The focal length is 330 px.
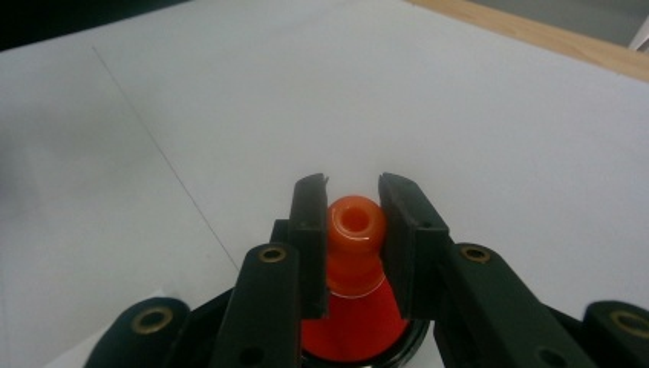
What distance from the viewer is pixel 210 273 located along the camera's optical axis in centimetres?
15.4

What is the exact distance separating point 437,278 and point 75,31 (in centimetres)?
45.6

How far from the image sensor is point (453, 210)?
0.558 ft

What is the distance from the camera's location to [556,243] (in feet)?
0.506

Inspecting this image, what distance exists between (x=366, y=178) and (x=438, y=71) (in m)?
0.131

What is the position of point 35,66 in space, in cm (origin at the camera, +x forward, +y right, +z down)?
(29.8, -26.0, -10.5)

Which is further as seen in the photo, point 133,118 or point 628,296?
point 133,118

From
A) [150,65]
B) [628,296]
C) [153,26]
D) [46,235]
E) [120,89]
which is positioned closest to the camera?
[628,296]

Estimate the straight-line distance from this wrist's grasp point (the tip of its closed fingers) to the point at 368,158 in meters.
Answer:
0.091

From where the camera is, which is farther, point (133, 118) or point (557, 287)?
point (133, 118)

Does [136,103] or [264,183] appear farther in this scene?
[136,103]

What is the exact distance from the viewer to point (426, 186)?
182 millimetres

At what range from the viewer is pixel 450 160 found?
19.5cm

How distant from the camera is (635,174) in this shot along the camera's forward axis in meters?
0.180

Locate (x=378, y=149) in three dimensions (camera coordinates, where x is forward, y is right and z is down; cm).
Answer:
(20.4, 3.4, -2.1)

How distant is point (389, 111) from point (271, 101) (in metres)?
0.085

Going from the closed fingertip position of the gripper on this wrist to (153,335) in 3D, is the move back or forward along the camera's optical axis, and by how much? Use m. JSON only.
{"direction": "back", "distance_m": 0.059}

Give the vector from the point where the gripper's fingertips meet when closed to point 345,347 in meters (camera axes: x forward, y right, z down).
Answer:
(0.005, -0.001, 0.051)

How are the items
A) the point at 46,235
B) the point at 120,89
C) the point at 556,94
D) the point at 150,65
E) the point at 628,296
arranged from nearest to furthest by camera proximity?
the point at 628,296
the point at 46,235
the point at 556,94
the point at 120,89
the point at 150,65

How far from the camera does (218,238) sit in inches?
6.55

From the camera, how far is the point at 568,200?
17.1 cm

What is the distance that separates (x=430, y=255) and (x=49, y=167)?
241 millimetres

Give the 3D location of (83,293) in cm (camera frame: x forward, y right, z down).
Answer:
(15.0, -10.9, 5.0)

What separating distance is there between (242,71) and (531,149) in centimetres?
22.0

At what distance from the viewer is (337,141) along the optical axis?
0.692 ft

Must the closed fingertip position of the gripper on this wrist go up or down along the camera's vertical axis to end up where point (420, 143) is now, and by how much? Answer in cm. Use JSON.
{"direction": "up", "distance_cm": 3.1}

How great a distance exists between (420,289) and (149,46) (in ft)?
1.125
